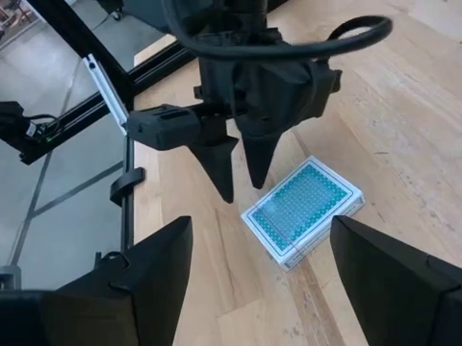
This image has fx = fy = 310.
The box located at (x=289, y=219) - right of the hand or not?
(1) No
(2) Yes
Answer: 2
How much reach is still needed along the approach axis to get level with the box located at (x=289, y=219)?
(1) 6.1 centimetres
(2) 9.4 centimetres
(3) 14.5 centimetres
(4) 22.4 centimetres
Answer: 3
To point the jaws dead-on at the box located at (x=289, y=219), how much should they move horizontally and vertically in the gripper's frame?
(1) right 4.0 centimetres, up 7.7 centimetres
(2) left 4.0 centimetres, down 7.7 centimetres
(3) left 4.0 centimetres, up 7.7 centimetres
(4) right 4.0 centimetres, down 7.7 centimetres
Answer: 4
